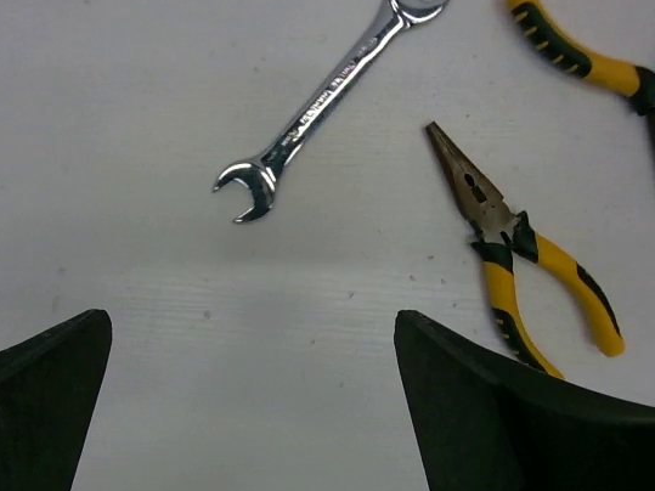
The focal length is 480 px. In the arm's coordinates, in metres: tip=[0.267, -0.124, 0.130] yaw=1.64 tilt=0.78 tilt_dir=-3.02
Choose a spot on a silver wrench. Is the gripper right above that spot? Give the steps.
Silver wrench: at (327, 91)
Where the gripper would land: (270, 272)
Offset right in the image ≈ 0.032 m
Offset up in the image ≈ 0.100 m
Image right, in the arm's axes = (cos(yaw), sin(yaw)) = (cos(1.64), sin(1.64)) = (-0.069, 0.998)
Image up, in the arm's axes = (-sin(yaw), cos(yaw)) = (-0.998, -0.069)
Move = offset right · image right + offset up · image up = 0.032 · (-0.069, 0.998) + 0.100 · (-0.998, -0.069) = (-0.102, 0.025) m
Goal = tip + move = (0.267, -0.124) + (-0.102, 0.025) = (0.165, -0.099) m
Length of the move = √((-0.102)² + 0.025²) = 0.105 m
Lined up (within 0.02 m)? 0.105 ≥ 0.02, so no
